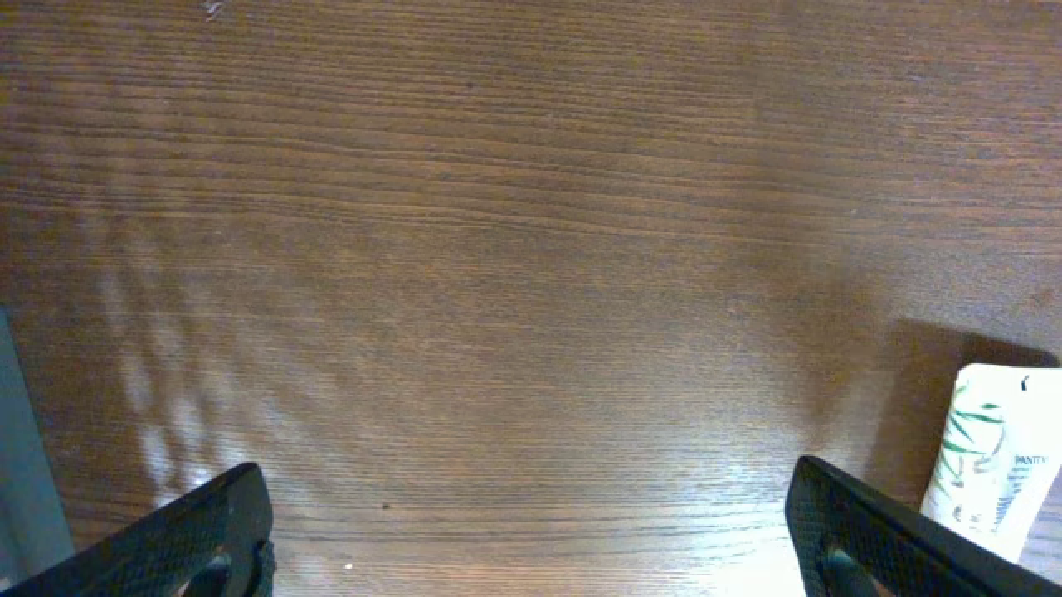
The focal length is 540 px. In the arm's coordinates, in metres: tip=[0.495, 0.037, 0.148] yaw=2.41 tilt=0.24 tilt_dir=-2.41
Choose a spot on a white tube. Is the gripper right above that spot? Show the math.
White tube: pixel (1001, 448)
Where the gripper would land: (520, 300)
Error right in the image: about 0.244 m
Error up in the image: about -0.076 m
Image right, in the arm's axes = (cos(yaw), sin(yaw)) = (cos(2.41), sin(2.41)) = (-0.744, 0.668)
Image up, in the arm's axes = (-sin(yaw), cos(yaw)) = (-0.668, -0.744)
Move = error right * image right + error up * image up = 0.244 * (-0.744, 0.668) + (-0.076) * (-0.668, -0.744) = (-0.131, 0.220) m
New position = tip + move = (0.495, 0.037) + (-0.131, 0.220) = (0.364, 0.257) m
Length of the move = sqrt((-0.131)^2 + 0.220^2) = 0.256 m
Lined up (within 0.02 m)? 0.256 >= 0.02, so no
